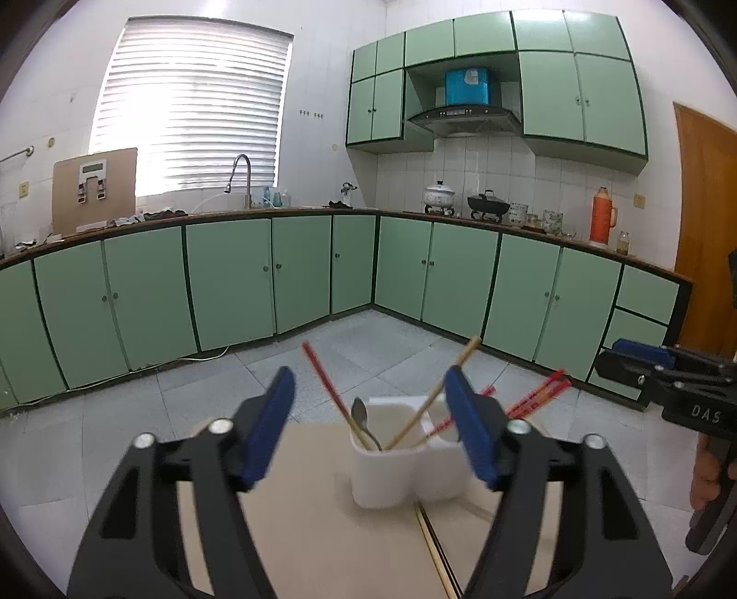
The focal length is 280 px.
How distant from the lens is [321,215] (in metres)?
1.70

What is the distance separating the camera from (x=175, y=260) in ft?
3.71

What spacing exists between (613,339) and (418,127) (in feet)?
6.65

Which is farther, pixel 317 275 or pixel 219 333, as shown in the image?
pixel 317 275

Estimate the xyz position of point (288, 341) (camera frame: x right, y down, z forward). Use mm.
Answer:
(-510, 240, 1707)

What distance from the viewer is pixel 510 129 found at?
1.56m

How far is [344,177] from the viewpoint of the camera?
2404mm

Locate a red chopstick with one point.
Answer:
[325,383]

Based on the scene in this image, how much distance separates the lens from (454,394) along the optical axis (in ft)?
0.36

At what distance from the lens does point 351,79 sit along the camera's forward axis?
2.04m

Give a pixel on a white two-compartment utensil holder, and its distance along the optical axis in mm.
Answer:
[392,479], 247 mm

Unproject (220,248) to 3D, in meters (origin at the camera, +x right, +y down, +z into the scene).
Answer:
(-0.763, -0.278, 1.282)

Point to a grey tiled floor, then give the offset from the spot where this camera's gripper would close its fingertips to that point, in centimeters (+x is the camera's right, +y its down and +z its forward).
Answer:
(378,341), offset (5.0, 21.2, 165.7)

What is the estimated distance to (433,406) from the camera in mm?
292

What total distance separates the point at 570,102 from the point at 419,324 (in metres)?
1.84

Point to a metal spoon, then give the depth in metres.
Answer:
(362,420), 0.264 metres

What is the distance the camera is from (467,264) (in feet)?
5.45

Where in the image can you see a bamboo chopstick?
(438, 392)

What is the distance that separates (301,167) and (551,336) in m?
2.16

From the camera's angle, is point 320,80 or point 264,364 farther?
point 320,80

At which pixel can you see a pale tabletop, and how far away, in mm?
(323,530), 237 mm

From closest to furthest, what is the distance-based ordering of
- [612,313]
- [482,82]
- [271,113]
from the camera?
[612,313]
[482,82]
[271,113]

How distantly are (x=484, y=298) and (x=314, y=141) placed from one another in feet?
5.93
